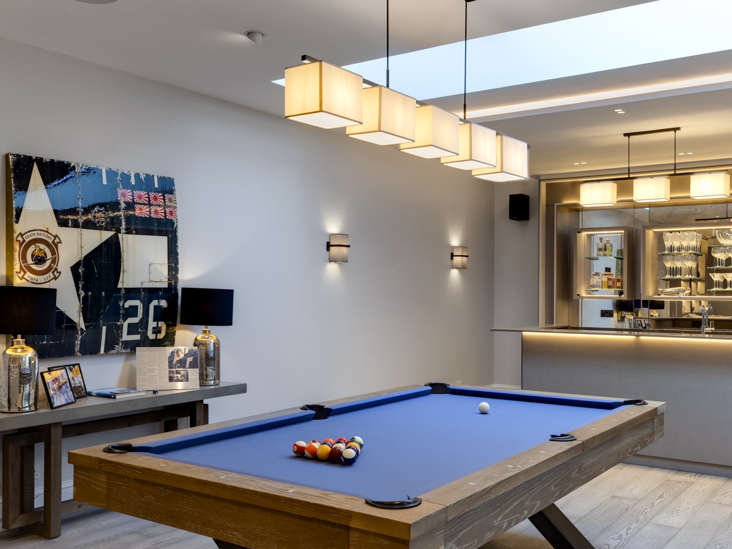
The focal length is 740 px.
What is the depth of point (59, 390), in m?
4.00
